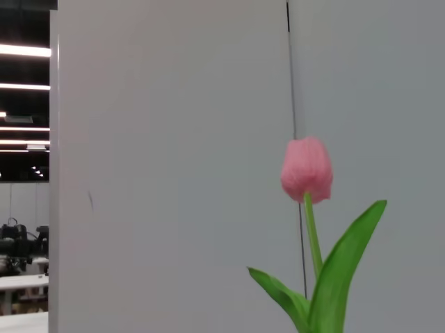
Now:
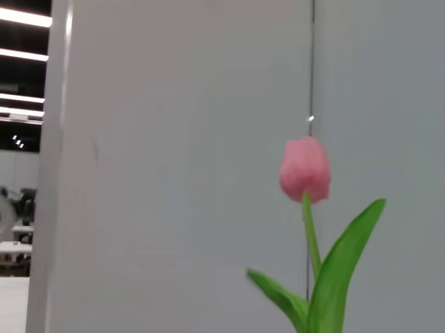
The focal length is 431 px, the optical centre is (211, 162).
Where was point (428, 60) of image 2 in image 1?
[403, 70]
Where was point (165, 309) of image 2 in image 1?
out of view
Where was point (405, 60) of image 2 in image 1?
[381, 73]
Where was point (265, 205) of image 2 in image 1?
[260, 227]
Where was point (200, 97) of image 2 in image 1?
[186, 132]
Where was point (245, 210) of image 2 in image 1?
[241, 234]
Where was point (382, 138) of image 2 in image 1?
[367, 150]
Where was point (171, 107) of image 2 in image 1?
[159, 145]
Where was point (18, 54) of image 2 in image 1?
[29, 86]
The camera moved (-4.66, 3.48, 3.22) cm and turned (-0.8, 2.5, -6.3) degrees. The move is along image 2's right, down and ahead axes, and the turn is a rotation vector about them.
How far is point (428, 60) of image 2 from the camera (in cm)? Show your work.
Match in image 1: (403, 70)
Lens distortion: small
Without the rotation = (403, 70) rotated by (0.8, -2.5, 6.3) degrees = (390, 86)
Parallax in x = 390 − 428 = -38 px
Pixels from centre = 390 − 211 = 179 px
Depth = (focal length × move right − pixels from centre × move ahead) / parallax = (431 × (-4.66) − 179 × 3.22) / (-38) = (-2008.46 − 576.38) / (-38) = -2584.84 / (-38) = 68.0 cm
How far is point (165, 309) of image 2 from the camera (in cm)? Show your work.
Match in image 1: out of view, so can't triangulate
Depth by eye ≈ 59.2 cm
